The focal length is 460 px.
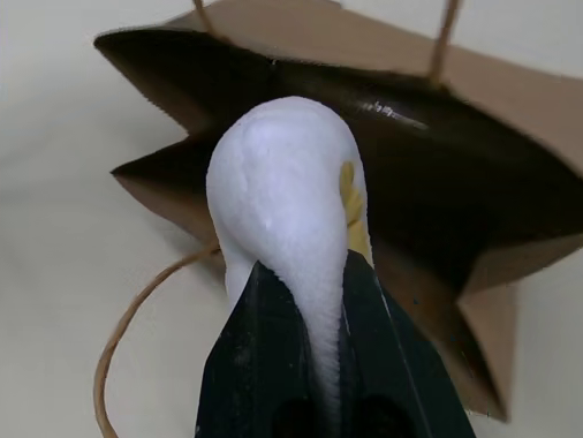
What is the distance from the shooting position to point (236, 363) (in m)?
0.061

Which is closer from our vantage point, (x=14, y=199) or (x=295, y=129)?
(x=295, y=129)

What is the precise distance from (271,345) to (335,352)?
1.1 centimetres

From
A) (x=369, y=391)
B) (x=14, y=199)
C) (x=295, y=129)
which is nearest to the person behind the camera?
(x=369, y=391)

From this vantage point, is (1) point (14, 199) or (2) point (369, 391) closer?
(2) point (369, 391)

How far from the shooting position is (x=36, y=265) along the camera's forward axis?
25.5 centimetres

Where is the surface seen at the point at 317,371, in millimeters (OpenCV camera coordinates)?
(4, 22, 67)

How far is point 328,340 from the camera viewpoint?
68mm

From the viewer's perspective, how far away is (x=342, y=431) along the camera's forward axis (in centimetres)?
6.5

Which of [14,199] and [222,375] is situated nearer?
[222,375]

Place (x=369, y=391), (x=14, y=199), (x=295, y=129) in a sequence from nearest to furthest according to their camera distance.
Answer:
(x=369, y=391)
(x=295, y=129)
(x=14, y=199)

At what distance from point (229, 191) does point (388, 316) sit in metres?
0.035

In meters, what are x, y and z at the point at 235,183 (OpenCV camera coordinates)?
(-0.010, -0.006, 0.081)

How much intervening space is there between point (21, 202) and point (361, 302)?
0.902ft

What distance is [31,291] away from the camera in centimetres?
24.7

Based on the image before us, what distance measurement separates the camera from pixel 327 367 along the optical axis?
67mm

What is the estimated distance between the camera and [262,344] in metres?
0.062

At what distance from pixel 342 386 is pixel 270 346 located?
1.3cm

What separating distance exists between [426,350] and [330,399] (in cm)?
1.5

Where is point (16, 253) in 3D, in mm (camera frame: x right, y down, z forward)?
(-163, 20, 259)

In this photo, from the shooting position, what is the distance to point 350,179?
9.3cm

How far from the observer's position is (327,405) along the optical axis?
0.220 ft
